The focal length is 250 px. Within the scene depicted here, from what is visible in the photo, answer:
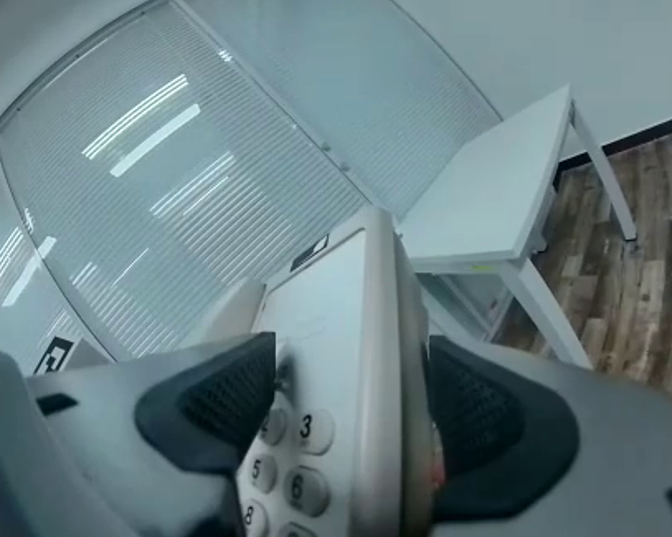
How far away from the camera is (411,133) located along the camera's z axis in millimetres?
1004

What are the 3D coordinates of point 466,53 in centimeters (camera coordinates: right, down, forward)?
(76.8, -120.5, 98.7)

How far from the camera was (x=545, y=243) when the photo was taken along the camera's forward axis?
1.146 m

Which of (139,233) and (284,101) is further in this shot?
(284,101)

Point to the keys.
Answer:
[294,494]

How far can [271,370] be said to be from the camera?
9.8cm

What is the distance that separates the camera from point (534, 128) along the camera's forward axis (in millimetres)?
541

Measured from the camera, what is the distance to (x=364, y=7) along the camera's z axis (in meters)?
0.915

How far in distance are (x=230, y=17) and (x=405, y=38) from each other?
958 mm

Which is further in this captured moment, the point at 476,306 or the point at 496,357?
the point at 476,306

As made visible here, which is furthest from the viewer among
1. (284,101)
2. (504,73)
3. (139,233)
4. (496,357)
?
(504,73)

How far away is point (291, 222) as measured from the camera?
873 millimetres

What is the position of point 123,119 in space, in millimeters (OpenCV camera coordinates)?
(-835, -513, 678)

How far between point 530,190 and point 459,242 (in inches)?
7.31

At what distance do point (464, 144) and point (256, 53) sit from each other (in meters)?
1.087

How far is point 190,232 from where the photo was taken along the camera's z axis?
0.783 m

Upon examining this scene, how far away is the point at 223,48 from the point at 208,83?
194 millimetres

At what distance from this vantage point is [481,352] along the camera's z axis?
7.3 centimetres
